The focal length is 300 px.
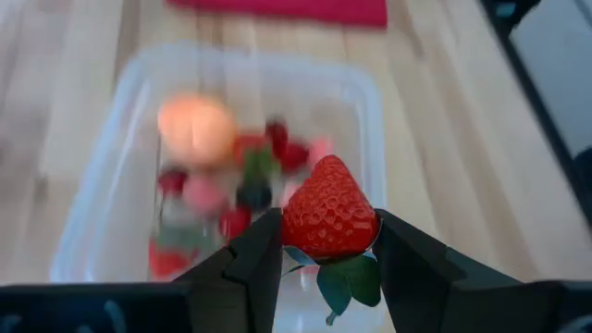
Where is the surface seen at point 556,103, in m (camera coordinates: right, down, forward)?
(0.299, -0.077, 0.344)

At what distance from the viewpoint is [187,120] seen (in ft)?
0.724

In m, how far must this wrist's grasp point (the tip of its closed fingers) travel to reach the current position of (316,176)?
0.018

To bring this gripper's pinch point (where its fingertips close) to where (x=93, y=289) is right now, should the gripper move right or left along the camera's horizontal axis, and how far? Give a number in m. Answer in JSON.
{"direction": "left", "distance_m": 0.034}

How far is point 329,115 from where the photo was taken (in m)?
0.298

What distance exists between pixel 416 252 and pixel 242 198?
0.548ft

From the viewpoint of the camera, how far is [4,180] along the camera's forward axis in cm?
23.3

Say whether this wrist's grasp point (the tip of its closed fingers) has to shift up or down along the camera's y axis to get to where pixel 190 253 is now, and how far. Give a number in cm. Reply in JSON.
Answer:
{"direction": "down", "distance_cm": 3.9}

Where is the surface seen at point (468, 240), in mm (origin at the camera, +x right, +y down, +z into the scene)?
(150, 63, 262)

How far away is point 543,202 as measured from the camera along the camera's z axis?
289mm

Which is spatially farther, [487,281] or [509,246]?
[509,246]

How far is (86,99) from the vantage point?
10.69 inches

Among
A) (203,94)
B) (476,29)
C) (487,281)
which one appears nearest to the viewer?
(487,281)

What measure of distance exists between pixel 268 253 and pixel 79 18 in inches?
14.50

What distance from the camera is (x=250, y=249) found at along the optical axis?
73 mm

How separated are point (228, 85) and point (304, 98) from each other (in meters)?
0.078

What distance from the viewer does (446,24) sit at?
380 mm

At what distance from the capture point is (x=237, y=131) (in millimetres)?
233

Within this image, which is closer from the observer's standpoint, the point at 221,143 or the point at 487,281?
the point at 487,281

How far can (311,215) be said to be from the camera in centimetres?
10.4

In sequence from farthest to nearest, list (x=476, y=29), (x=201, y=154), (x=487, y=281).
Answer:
1. (x=476, y=29)
2. (x=201, y=154)
3. (x=487, y=281)

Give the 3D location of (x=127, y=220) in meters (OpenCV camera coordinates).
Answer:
(-0.134, 0.040, 0.233)

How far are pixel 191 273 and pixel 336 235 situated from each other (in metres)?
0.052

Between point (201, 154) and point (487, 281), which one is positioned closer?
point (487, 281)

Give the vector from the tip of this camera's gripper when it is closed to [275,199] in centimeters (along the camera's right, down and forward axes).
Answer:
(-2.8, 0.4, 12.4)

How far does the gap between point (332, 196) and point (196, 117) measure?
0.153 metres

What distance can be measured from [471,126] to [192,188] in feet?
0.931
